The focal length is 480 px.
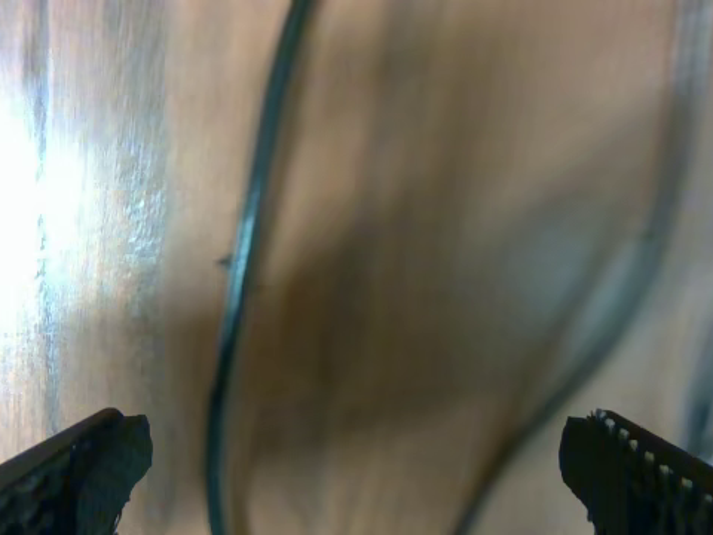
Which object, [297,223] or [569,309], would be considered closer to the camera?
[297,223]

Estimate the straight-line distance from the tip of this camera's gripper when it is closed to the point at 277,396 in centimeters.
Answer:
4.3

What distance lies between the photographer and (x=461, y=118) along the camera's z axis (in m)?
0.137

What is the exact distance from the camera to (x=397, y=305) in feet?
0.464

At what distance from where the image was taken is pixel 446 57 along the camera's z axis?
13.1 centimetres

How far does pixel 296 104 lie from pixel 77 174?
52 millimetres

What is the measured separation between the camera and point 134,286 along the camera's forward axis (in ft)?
0.371

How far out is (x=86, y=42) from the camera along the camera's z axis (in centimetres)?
10.0

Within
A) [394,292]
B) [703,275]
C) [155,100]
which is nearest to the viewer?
[155,100]

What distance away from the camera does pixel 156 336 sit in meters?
0.117

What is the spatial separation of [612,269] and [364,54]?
11.8 cm

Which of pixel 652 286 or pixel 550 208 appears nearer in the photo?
pixel 550 208

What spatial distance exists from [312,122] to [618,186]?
0.367 feet

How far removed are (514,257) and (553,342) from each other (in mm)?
38

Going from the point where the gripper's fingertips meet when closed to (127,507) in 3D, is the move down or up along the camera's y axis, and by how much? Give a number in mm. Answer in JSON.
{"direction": "down", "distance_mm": 28}

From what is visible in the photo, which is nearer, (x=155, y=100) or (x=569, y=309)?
(x=155, y=100)

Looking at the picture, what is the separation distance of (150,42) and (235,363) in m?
0.078

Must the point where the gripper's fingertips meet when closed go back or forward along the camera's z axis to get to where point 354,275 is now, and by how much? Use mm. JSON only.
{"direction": "forward", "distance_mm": 39}

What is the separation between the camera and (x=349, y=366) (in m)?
0.140

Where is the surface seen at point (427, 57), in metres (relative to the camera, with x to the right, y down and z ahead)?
(0.019, -0.056, 0.129)

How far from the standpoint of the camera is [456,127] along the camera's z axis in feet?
0.449

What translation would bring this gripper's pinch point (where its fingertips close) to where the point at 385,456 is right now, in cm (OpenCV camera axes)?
(1.0, 2.6, 5.6)

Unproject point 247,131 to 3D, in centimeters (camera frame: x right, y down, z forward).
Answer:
(-2.6, -3.3, 11.5)

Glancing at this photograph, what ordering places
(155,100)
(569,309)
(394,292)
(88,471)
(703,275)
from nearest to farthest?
(88,471) → (155,100) → (394,292) → (569,309) → (703,275)

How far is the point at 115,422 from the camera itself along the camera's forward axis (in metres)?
0.090

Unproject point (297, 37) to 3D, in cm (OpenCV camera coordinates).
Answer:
(-1.4, -5.5, 11.5)

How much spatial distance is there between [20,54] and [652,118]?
18.5 cm
